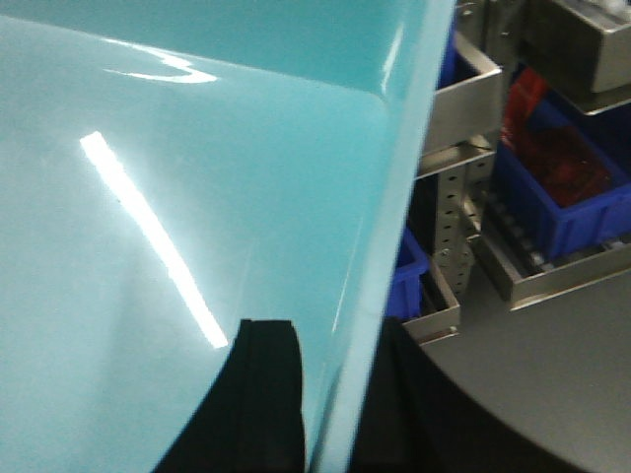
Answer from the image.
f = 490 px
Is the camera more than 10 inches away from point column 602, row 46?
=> Yes.
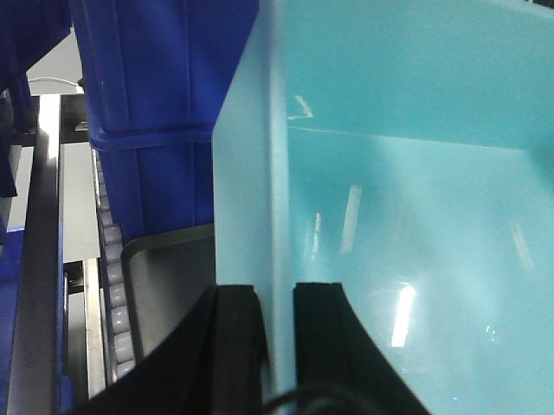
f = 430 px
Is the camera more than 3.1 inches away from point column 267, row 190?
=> Yes.
